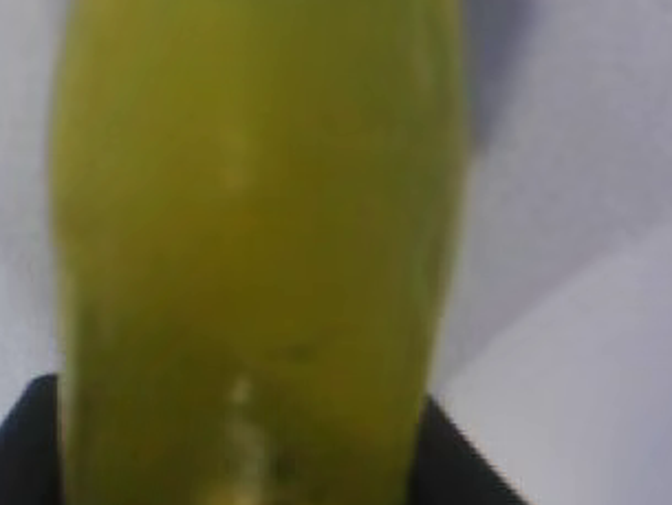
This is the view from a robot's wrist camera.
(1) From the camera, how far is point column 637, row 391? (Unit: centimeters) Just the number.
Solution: 14.1
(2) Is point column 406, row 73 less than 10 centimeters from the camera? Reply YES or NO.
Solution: YES.
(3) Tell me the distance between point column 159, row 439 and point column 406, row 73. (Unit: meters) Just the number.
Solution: 0.033
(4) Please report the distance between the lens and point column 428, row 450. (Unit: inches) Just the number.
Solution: 4.0
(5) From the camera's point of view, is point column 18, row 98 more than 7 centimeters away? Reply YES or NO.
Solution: YES.
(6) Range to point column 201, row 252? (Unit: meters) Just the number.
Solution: 0.076
